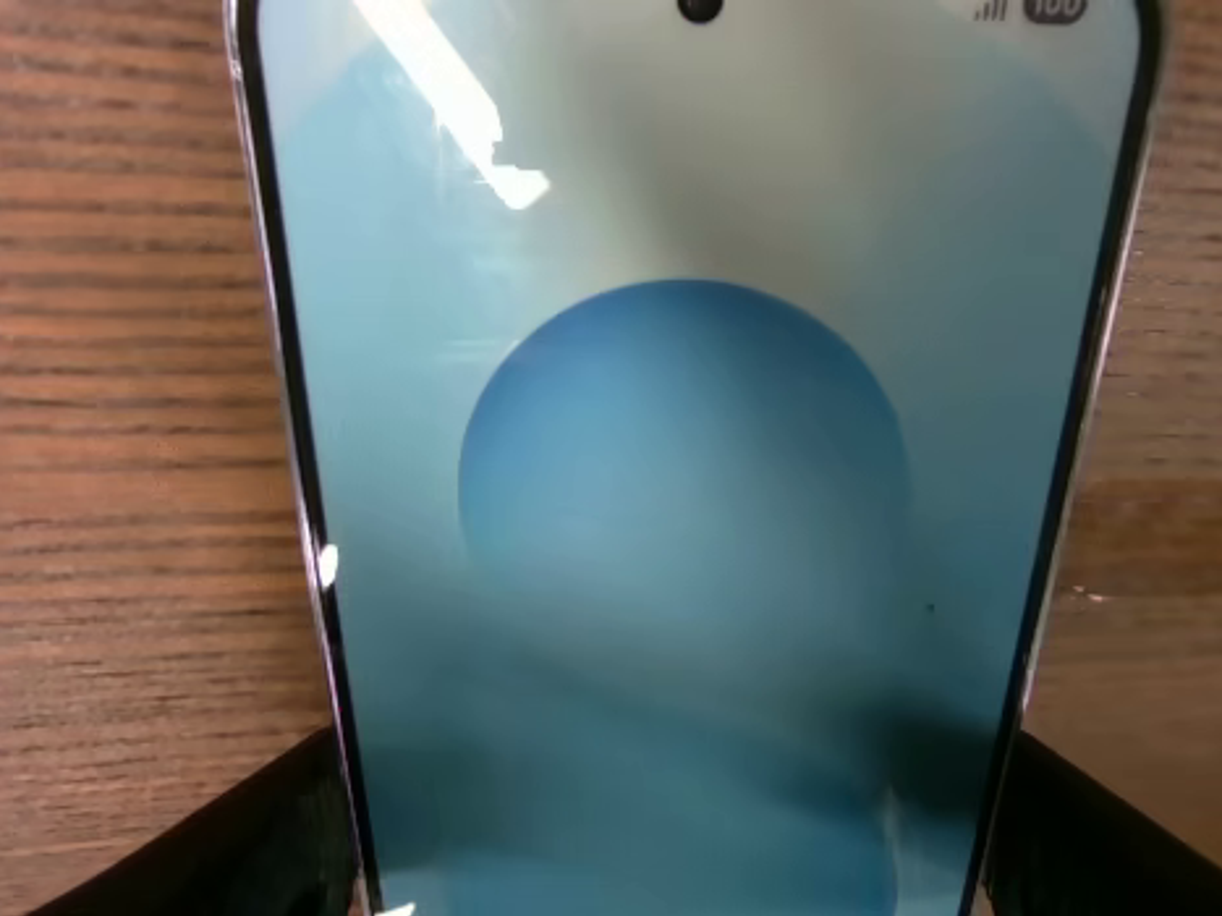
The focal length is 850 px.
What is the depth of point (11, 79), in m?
0.066
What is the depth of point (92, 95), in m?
0.068
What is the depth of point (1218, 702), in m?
0.128
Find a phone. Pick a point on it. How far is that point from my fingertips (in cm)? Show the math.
Where the fingertips would meet: at (676, 773), depth ≈ 9.5 cm
Phone: at (697, 239), depth ≈ 6.3 cm
Ahead = object depth - fingertip depth = 6.3 - 9.5 = -3.2 cm
Right of the fingertips ≈ 0.2 cm
Down from the fingertips ≈ -5.1 cm
Distance = √(ahead² + right² + down²) = √((-3.2)² + 0.2² + (-5.1)²) = 6.0 cm
